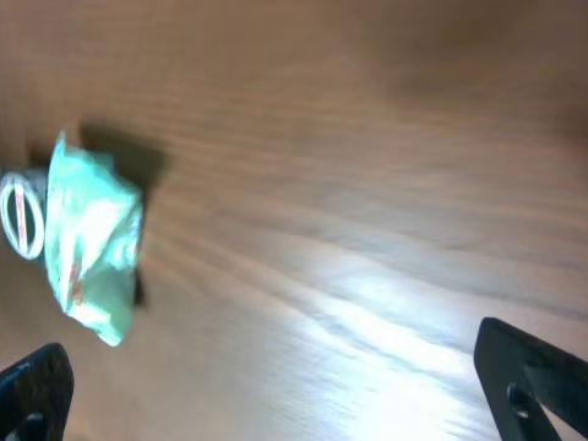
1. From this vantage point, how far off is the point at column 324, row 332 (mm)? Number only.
195
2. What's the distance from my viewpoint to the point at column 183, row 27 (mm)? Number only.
193
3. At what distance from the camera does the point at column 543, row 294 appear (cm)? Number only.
14.7
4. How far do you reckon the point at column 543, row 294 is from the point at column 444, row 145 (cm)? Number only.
6.3
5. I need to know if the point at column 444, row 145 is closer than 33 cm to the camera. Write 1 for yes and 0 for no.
1
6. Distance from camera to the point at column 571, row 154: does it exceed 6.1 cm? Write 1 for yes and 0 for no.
1
